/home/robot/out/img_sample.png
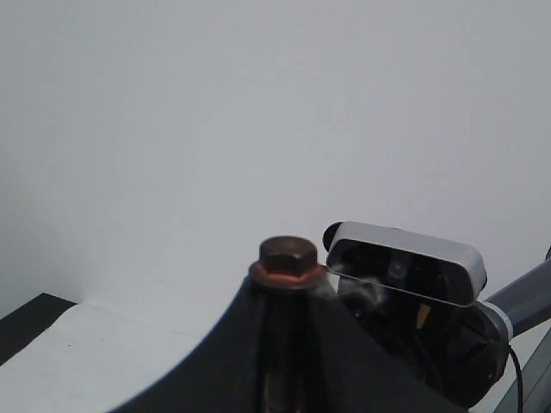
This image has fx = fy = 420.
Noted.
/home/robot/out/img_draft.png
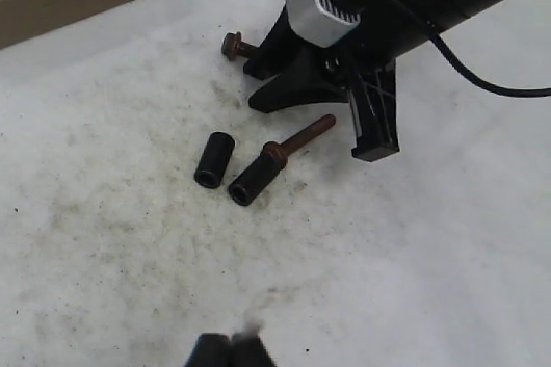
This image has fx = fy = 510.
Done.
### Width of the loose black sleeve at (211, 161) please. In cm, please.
1.7 cm

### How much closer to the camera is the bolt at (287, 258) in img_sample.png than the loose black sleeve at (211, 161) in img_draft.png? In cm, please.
21.8 cm

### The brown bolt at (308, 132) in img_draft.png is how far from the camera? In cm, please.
36.1 cm

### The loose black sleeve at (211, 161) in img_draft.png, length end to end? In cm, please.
3.8 cm

